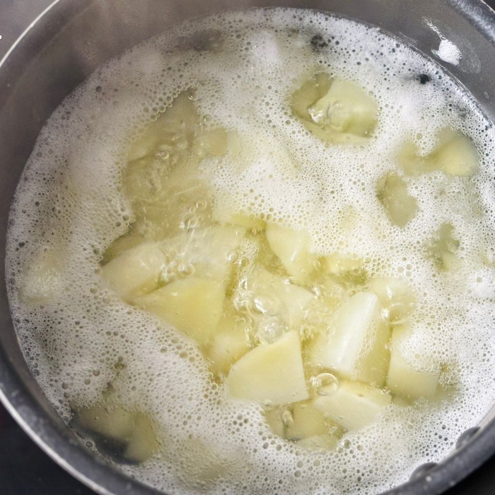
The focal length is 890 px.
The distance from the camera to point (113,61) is 32.4 cm.
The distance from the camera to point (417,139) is 32.5 cm.
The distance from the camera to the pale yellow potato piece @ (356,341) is 30.4 cm.
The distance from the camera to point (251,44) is 33.1 cm.
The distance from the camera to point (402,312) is 31.2 cm.
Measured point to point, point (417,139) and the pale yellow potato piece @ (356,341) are 7.8 cm apart.
